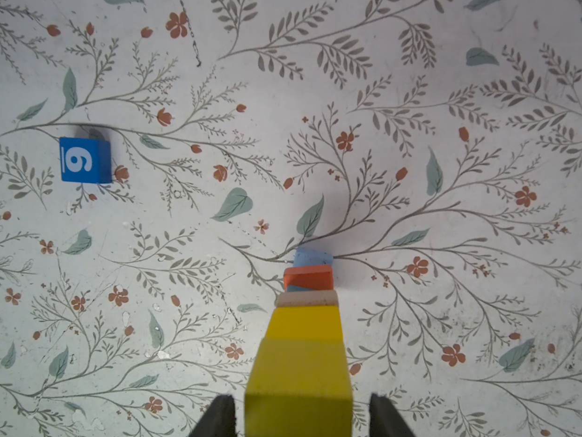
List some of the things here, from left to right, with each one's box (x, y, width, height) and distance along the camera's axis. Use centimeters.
blue block: [59, 138, 53, 46], 22.8 cm
blue block: [293, 247, 40, 20], 23.1 cm

